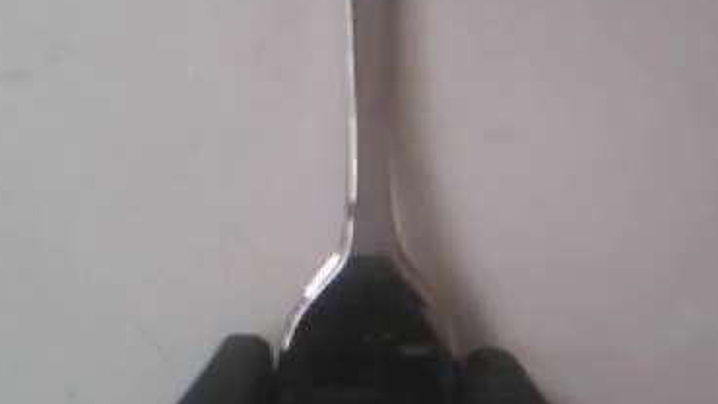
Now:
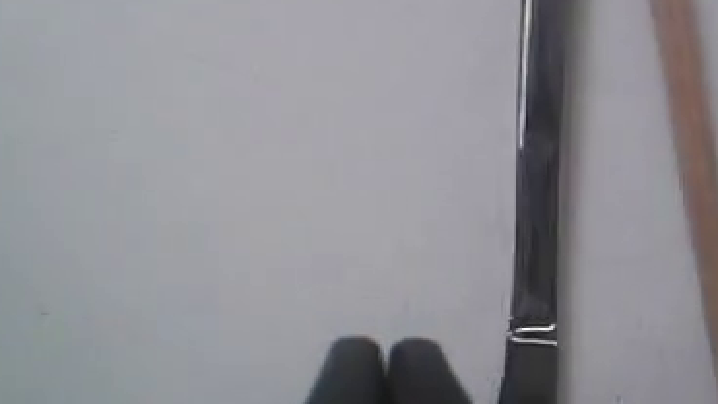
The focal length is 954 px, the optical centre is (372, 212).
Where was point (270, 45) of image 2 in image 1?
out of view
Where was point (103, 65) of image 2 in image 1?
out of view
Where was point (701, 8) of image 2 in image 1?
out of view
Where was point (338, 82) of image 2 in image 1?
out of view
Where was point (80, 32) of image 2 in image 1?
out of view
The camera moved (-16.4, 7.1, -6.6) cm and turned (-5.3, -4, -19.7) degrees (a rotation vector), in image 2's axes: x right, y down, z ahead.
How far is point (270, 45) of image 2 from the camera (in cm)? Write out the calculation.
Match in image 1: out of view, so can't triangulate
Depth ≈ 21.7 cm
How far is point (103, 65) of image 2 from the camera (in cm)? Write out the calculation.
Match in image 1: out of view, so can't triangulate
Depth ≈ 22.4 cm
